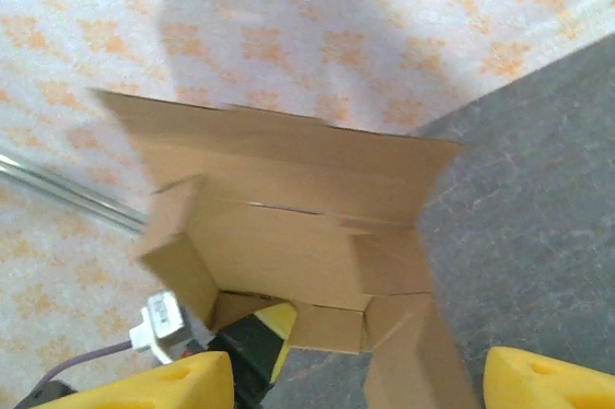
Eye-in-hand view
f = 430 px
What's the forward offset of the paper box seen at (290, 208) from the fingertips along the tool axis? (Unit: mm) Use a full sentence.
Along where the gripper points, the separation between its tips and the paper box seen at (290, 208) is 137 millimeters.

Is the paper box seen at (290, 208) to your left, gripper-wise? Answer yes or no.
yes

